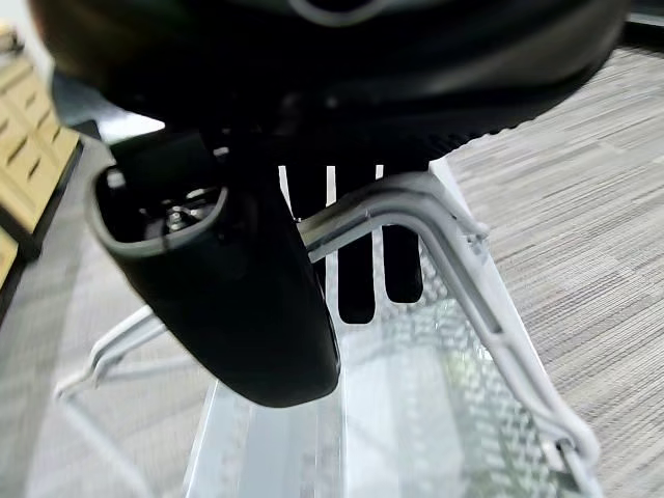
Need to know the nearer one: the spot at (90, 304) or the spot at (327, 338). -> spot at (327, 338)
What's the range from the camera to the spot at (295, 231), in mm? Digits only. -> 66
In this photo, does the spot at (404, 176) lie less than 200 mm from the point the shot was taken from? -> yep
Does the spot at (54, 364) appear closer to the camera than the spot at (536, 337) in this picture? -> nope
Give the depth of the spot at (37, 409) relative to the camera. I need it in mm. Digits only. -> 789
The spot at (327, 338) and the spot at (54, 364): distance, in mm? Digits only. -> 1167
